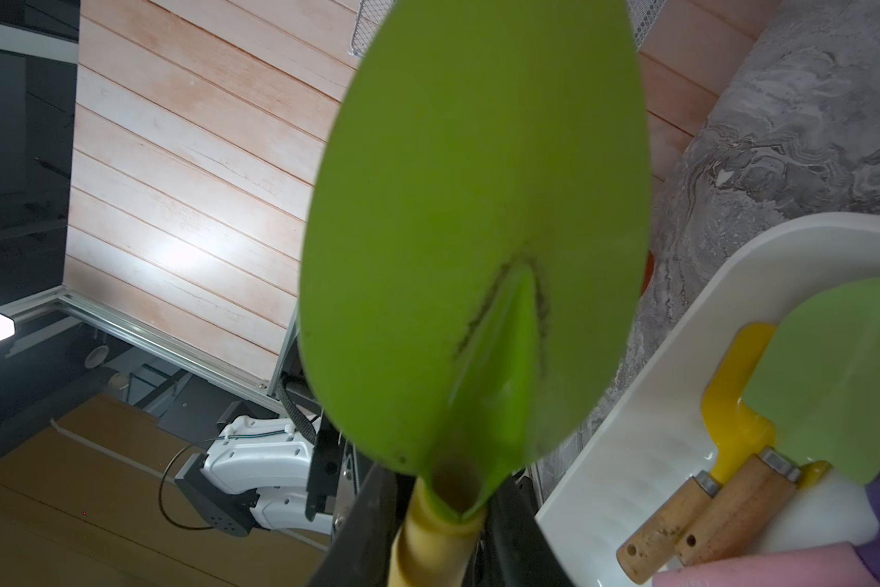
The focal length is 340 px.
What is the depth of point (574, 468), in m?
0.279
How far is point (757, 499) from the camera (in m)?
0.194
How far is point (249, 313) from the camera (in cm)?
67.9
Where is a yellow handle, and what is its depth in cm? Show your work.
Location: (431, 551)
Endpoints: (399, 530), (469, 556)
Size in the image = √((469 − 399)² + (556 − 530)²) = 75 px
Real size ≈ 1.5 cm
Distance = focal length × real size / size in the image = 340 × 1.5 / 75 = 6.8 cm
